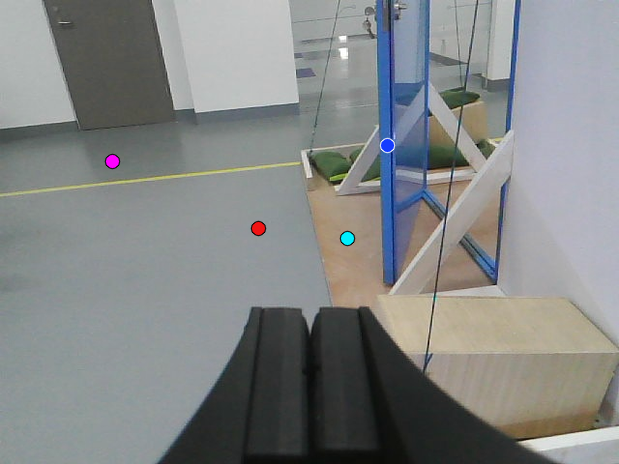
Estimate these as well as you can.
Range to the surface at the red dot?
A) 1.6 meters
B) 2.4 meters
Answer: B
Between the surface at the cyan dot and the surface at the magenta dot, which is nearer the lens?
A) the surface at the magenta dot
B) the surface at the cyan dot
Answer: B
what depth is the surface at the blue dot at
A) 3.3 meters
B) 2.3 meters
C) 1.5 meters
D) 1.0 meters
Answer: C
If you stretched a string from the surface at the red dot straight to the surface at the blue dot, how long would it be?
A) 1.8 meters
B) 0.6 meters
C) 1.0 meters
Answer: C
